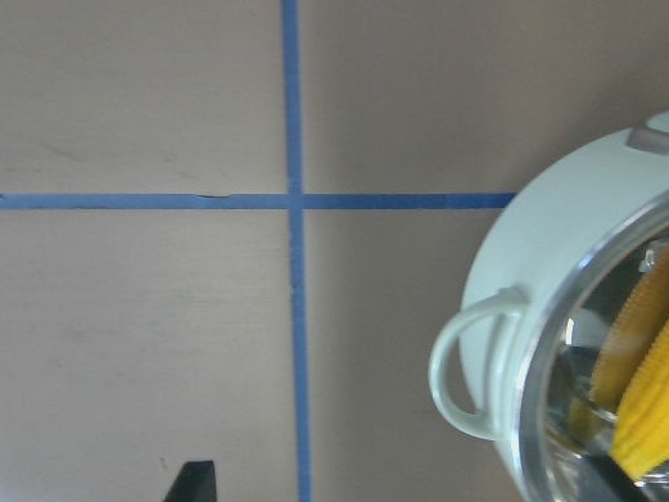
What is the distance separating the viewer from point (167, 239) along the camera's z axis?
0.392 meters

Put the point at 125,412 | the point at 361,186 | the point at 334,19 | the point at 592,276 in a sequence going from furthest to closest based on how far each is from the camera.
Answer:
the point at 125,412 > the point at 361,186 > the point at 334,19 > the point at 592,276

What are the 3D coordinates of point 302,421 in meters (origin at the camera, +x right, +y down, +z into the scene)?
(-0.023, 0.123, 0.426)

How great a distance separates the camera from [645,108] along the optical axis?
1.188ft

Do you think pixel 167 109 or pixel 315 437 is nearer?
pixel 167 109

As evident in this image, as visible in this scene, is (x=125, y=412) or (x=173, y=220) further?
(x=125, y=412)

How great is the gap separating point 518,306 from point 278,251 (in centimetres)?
17.1

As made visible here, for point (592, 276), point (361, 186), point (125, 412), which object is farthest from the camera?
point (125, 412)

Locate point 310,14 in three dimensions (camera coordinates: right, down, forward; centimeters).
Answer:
(-1.4, -13.9, 35.2)

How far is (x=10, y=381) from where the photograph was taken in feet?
1.385

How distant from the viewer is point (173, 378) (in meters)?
0.419

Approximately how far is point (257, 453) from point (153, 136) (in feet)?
0.769

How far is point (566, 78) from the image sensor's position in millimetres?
358

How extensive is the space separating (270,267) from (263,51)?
0.136 meters

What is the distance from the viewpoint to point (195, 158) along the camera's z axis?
14.82 inches

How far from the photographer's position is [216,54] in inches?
14.15

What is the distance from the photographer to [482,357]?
305 mm

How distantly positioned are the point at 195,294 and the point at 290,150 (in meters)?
0.117

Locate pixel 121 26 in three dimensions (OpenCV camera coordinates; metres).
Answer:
(-0.126, -0.133, 0.356)

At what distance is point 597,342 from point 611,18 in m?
0.193

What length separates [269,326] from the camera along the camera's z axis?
16.00 inches

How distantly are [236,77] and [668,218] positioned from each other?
248mm

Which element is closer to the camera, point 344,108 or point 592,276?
point 592,276
